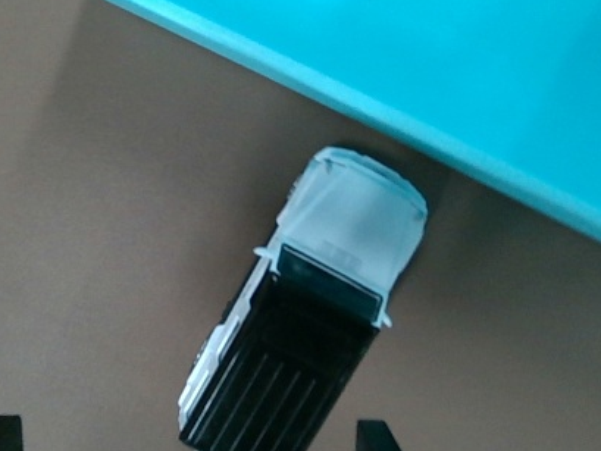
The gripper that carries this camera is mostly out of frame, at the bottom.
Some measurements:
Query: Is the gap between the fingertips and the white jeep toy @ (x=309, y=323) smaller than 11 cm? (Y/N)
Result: Y
